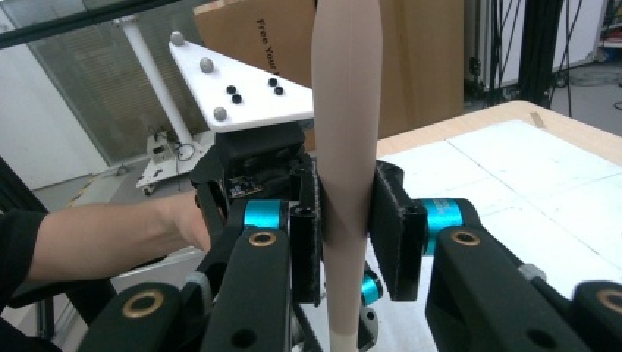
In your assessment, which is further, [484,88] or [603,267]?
[484,88]

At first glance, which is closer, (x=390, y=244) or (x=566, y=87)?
(x=390, y=244)

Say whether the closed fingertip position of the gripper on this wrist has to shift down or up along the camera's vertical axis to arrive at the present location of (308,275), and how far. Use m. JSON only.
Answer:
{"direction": "down", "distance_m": 0.019}

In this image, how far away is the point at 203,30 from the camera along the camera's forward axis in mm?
1679

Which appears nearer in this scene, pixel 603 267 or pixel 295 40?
pixel 603 267

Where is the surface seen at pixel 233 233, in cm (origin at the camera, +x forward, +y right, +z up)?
(7.7, -1.9, -1.4)

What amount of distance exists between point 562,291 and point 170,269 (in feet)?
4.967

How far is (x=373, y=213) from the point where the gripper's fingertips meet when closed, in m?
0.017

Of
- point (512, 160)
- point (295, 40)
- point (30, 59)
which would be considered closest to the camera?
point (512, 160)

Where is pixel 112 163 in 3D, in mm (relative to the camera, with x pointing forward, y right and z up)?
(2673, -1681, 99)

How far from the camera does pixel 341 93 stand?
78 mm

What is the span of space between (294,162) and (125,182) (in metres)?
2.621

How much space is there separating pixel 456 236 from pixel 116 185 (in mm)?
2781

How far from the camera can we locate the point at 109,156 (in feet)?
8.660

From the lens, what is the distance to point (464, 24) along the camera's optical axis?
6.085 ft

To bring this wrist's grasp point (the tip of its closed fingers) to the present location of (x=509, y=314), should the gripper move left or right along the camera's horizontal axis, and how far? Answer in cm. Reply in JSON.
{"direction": "right", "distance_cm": 2.3}

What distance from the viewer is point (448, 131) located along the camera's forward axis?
1.999ft

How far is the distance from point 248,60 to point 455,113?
132.5 centimetres

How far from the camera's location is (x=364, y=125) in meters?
0.082

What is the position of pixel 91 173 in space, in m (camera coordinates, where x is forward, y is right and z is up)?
(2.698, -1.874, 0.012)

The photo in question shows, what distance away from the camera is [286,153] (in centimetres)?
19.2

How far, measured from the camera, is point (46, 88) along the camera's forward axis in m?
2.324

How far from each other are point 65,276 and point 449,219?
0.461 meters

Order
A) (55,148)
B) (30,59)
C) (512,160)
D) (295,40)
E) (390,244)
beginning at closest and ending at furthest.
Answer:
(390,244) → (512,160) → (295,40) → (30,59) → (55,148)

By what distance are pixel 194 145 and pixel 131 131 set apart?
547 millimetres

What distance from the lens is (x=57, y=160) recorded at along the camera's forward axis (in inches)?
101.94

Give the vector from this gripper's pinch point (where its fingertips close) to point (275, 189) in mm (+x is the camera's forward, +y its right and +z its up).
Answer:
(82, -31, -2)
